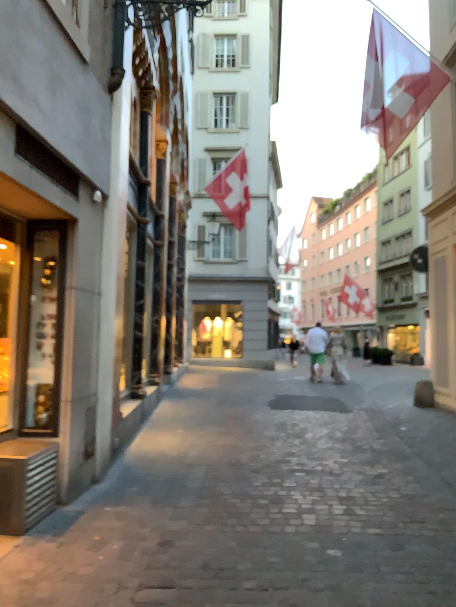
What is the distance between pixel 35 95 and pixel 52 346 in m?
1.90

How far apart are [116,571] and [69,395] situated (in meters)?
1.57

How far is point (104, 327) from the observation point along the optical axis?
176 inches

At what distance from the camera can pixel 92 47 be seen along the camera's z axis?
4.19m

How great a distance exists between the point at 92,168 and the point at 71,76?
2.55 ft

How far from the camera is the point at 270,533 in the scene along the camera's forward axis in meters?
3.33

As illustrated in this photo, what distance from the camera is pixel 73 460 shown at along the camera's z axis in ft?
13.3

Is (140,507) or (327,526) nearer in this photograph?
(327,526)

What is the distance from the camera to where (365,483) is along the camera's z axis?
14.4 ft

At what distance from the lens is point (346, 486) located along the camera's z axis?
4.32m

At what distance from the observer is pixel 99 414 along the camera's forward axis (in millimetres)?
4500

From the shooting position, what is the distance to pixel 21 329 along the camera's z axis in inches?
157

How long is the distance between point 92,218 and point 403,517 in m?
3.34

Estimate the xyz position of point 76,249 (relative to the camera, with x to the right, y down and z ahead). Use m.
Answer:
(-1.24, -0.40, 4.22)

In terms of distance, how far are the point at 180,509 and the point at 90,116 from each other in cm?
321

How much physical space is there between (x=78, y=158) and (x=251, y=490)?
3.00 m

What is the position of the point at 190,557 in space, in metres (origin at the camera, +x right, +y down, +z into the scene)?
(-0.22, 1.52, 2.99)

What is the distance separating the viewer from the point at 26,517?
11.0 ft

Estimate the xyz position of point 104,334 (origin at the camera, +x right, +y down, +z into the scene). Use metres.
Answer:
(-1.07, 0.33, 4.48)
